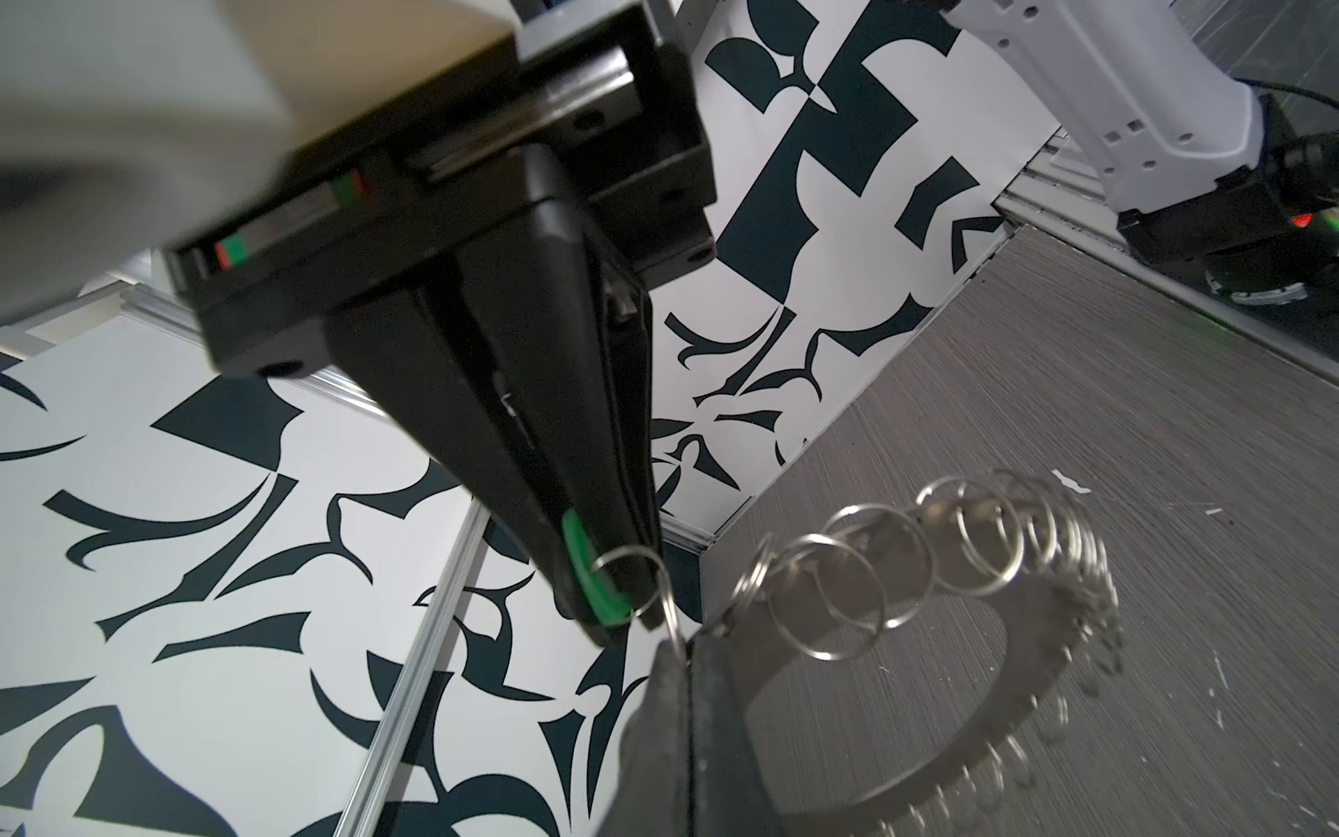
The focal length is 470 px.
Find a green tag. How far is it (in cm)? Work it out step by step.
Position in the image: (611, 605)
Edges: (560, 521), (621, 623)
Apparent span = √((621 - 560)² + (623 - 521)²) = 119 px
True span ≈ 2.2 cm
Depth = focal length × true span / apparent span = 470 × 2.2 / 119 = 8.7 cm
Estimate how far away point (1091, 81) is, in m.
0.267
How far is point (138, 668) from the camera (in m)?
0.434
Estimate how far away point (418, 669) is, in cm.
54.0
